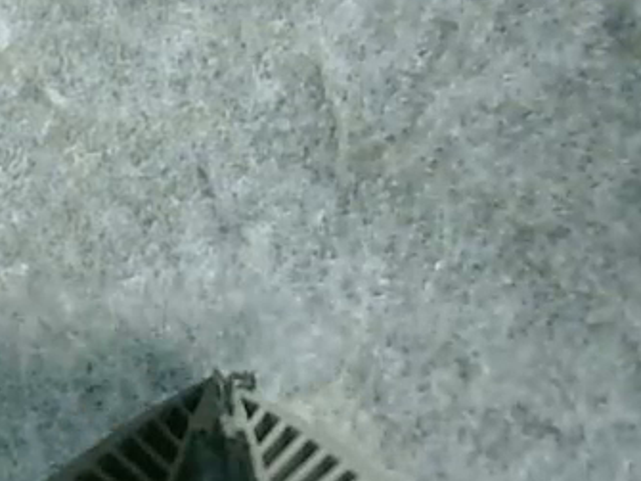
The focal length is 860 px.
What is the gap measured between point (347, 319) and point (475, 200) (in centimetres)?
2.6

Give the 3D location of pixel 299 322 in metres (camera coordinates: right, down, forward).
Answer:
(-0.003, 0.012, 0.130)

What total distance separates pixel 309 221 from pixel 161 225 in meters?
0.023

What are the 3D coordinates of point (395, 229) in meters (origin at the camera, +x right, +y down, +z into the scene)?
(0.011, -0.002, 0.132)

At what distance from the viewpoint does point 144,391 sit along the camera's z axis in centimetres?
12.9

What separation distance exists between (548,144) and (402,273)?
0.094ft

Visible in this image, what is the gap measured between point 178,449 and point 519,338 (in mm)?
53

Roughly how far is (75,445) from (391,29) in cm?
8.0

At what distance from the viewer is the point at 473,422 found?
0.419ft

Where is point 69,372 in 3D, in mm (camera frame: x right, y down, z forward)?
(-39, 20, 130)

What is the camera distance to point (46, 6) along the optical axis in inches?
5.46

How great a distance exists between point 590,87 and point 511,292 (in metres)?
0.033

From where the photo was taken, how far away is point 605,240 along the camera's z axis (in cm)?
13.1

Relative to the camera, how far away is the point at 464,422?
0.419ft

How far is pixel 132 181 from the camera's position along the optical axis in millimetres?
134

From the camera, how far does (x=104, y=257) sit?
13.2cm

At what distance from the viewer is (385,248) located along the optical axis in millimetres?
132

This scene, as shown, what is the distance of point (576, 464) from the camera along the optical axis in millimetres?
126
